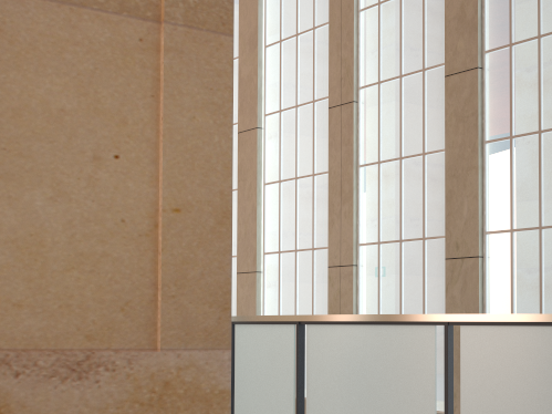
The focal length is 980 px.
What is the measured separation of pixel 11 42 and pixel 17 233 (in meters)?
1.10

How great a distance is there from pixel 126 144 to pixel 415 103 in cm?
1476

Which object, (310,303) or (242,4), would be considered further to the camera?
(242,4)

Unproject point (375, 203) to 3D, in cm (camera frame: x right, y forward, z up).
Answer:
(205, 2087, 6)

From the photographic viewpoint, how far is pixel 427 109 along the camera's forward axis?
19960 mm

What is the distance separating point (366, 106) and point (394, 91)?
2.72 feet

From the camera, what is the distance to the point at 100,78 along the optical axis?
596 cm

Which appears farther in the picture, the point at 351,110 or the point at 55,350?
the point at 351,110

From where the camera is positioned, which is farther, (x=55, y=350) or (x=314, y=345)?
(x=314, y=345)

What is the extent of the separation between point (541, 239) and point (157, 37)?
12608 millimetres

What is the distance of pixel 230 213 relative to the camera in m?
6.44

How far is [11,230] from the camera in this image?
216 inches

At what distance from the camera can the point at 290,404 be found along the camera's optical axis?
42.1 feet

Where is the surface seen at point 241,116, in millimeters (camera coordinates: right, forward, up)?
(-870, 24587, 2225)

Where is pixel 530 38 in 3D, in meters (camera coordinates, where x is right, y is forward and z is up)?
(4.44, 18.16, 2.94)

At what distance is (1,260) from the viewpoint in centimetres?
544

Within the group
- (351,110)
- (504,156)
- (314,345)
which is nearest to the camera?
(314,345)

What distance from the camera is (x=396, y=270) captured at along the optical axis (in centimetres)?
2022

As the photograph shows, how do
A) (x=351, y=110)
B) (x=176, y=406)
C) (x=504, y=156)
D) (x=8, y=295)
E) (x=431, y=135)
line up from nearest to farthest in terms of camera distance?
(x=8, y=295), (x=176, y=406), (x=504, y=156), (x=431, y=135), (x=351, y=110)

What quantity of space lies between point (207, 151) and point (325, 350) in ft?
20.9

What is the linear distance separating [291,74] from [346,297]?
5.65 meters

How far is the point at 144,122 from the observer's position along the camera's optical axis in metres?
6.13

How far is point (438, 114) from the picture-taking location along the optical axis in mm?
19723
